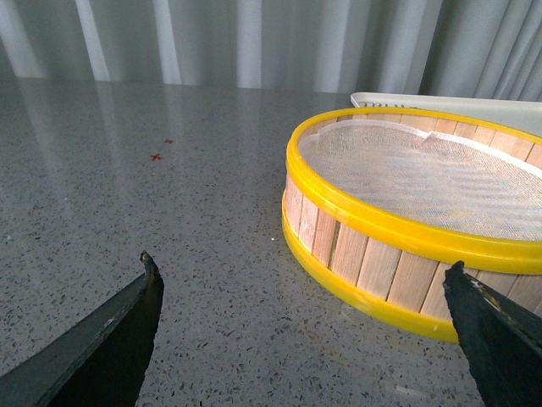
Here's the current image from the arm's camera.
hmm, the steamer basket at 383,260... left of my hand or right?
For alignment with the steamer basket at 383,260, the direction of travel is right.

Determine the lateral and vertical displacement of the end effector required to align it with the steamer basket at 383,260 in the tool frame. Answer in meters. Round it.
Aligning the claw with the steamer basket at 383,260 in the gripper's own frame takes 0.05 meters to the right and 0.04 meters down.

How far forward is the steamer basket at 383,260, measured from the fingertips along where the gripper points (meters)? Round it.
Ignoring sideways offset, the steamer basket at 383,260 is ahead of the fingertips along the approach axis by 0.06 meters.

